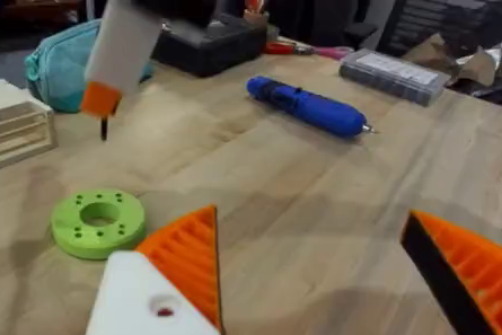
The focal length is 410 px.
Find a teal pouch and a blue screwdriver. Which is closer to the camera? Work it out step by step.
Teal pouch: pixel (56, 61), depth ~ 55.8 cm
Blue screwdriver: pixel (323, 112), depth ~ 61.9 cm
Compare the depths: 55.8 < 61.9
Closer to the camera: teal pouch
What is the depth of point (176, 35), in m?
0.740
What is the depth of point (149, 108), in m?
0.632
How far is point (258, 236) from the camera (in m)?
0.429
